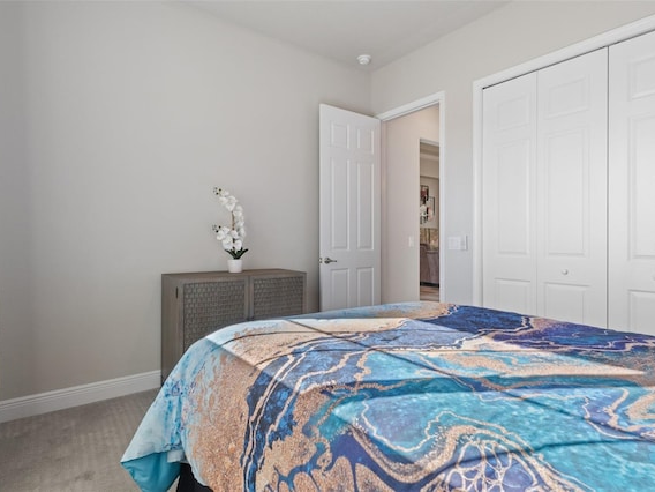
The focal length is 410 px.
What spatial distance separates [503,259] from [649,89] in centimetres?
133

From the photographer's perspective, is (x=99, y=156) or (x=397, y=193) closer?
(x=99, y=156)

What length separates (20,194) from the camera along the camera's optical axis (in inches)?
94.4

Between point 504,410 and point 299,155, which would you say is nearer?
point 504,410

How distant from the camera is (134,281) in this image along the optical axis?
9.22ft

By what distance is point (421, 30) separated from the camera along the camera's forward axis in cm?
334

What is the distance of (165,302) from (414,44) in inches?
116

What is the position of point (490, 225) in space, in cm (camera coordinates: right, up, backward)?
(125, 15, -312)

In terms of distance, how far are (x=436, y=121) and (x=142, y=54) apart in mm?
3447

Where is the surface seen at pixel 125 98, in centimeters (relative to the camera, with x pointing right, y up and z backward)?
(-137, 100, -277)

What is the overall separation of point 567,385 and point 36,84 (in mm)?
3033

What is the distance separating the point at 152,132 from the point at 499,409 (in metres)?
2.87

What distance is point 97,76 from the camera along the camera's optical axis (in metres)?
2.67

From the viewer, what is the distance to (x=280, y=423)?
33.3 inches

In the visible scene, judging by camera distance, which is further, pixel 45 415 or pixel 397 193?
pixel 397 193

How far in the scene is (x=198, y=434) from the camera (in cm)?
112

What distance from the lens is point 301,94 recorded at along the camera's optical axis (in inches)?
143

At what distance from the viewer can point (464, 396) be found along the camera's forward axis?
0.75 meters

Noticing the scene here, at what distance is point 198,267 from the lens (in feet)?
10.1

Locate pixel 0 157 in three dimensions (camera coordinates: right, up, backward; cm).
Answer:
(-187, 50, -233)

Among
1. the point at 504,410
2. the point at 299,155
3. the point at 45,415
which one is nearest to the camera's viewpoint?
the point at 504,410

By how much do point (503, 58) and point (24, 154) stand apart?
3.25 metres

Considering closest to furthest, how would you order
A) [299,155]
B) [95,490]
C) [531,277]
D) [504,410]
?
[504,410] → [95,490] → [531,277] → [299,155]
